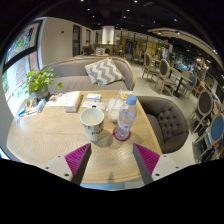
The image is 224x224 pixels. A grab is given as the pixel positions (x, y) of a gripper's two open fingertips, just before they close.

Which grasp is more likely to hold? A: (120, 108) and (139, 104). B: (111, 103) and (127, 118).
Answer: A

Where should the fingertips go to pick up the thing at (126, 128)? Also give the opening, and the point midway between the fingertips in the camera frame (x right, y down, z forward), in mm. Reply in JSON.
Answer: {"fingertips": [[123, 98], [138, 111]], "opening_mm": 73, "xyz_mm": [58, -22, 278]}

